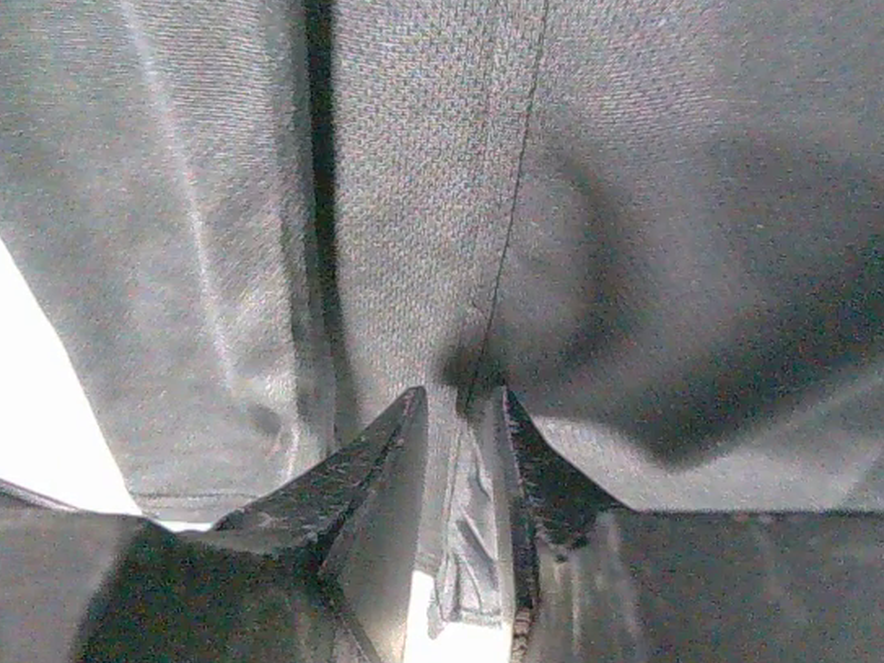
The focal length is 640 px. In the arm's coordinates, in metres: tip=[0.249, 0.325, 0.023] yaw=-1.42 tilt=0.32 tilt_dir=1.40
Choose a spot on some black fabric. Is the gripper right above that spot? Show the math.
Black fabric: at (656, 183)
Spot straight below the gripper: (464, 385)
Offset right in the image ≈ 0.034 m
Offset up in the image ≈ 0.061 m
Image right, in the arm's axes = (cos(yaw), sin(yaw)) = (cos(-1.42), sin(-1.42)) = (0.150, -0.989)
Image up, in the arm's axes = (-sin(yaw), cos(yaw)) = (0.989, 0.150)
Move = offset right * image right + offset up * image up = 0.034 * (0.150, -0.989) + 0.061 * (0.989, 0.150) = (0.065, -0.024) m
Target = tip + move = (0.249, 0.325) + (0.065, -0.024) = (0.314, 0.301) m
Length of the move = sqrt(0.065^2 + (-0.024)^2) = 0.069 m
Lined up (within 0.02 m)? 0.069 >= 0.02, so no
